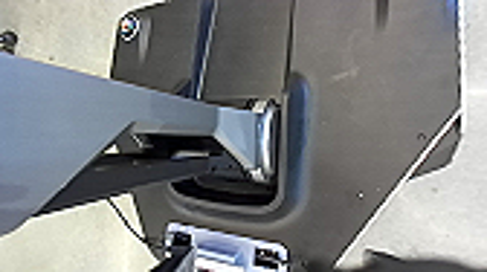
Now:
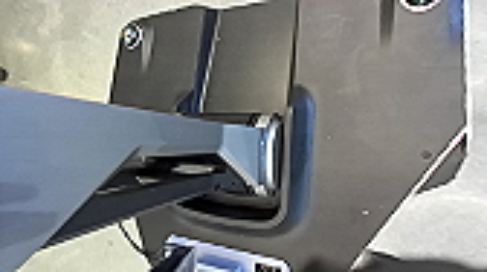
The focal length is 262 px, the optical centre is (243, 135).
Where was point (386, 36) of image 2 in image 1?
[381, 21]
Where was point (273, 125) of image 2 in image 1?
[270, 110]
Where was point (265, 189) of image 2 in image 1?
[262, 174]
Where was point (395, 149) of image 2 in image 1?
[391, 132]
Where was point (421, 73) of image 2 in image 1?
[416, 57]
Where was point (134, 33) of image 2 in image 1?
[131, 24]
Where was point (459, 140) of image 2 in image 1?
[453, 122]
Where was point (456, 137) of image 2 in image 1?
[450, 119]
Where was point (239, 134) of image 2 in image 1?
[235, 117]
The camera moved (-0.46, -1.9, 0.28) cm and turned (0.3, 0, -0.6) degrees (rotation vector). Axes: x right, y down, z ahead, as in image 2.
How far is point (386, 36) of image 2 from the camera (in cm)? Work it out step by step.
Same point in image 1: (381, 21)
Lens distortion: small
Corrected for the turn = (381, 21) rotated by (-0.3, 0, 0.6) degrees = (382, 24)
Disparity in y = 24 - 36 = -12 px
Pixels from centre = 24 - 135 = -111 px
Depth = (focal length × move down - pixels from centre × move ahead) / disparity = (262 × (-1.9) - (-111) × 0.28) / (-12) = (-497.8 - (-31.08)) / (-12) = -466.72 / (-12) = 38.9 cm
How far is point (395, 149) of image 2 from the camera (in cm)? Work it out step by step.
Same point in image 1: (391, 132)
Lens distortion: small
Corrected for the turn = (391, 132) rotated by (-0.3, 0, 0.6) degrees = (391, 135)
Disparity in y = 135 - 149 = -14 px
Pixels from centre = 135 - 135 = 0 px
Depth = (focal length × move down - pixels from centre × move ahead) / disparity = (262 × (-1.9) - 0 × 0.28) / (-14) = (-497.8 - 0) / (-14) = -497.8 / (-14) = 35.6 cm
